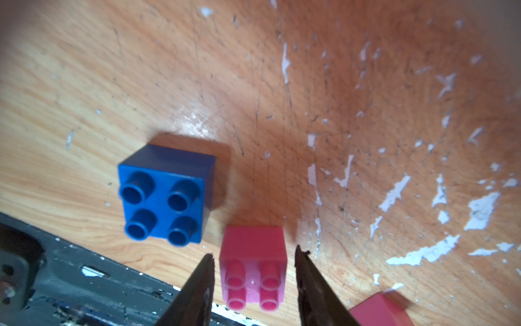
The pink lego brick at pixel <254, 257> is not as close as the blue brick at pixel <165, 177> to which side edge of the photo, right or left?
A. left
B. right
A
The blue brick at pixel <165, 177> gets reached by a sideways scan starting at the image centre if the scan goes which way, left or right?
A. left
B. right
A
